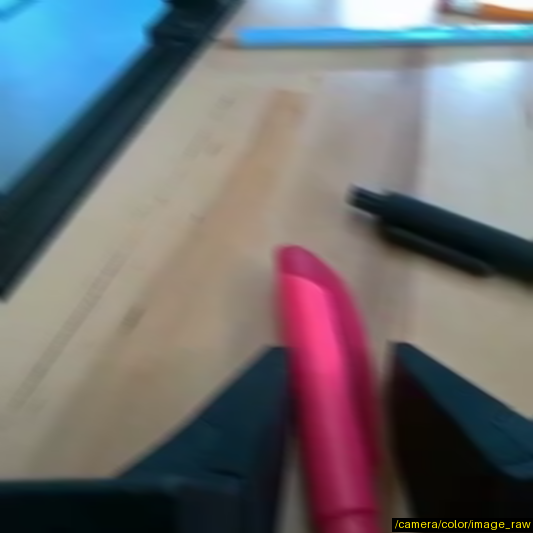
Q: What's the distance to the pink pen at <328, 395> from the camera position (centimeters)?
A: 9.7 centimetres.
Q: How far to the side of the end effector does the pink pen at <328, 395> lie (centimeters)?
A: Left: 0.3 centimetres.
